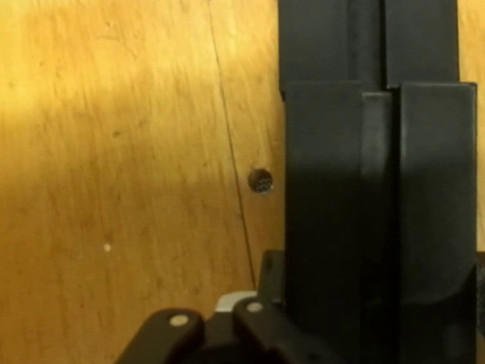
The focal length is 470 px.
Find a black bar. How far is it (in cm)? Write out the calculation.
Position in the image: (437, 158)
Edge pixels: (399, 229), (475, 229)
Span in pixels = 475 - 399 = 76 px
Real span ≈ 2.5 cm
Distance from the camera = focal length × real span / span in pixels = 470 × 2.5 / 76 = 15.5 cm
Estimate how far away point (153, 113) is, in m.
0.183
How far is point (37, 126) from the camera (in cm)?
18.5
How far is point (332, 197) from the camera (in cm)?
15.2
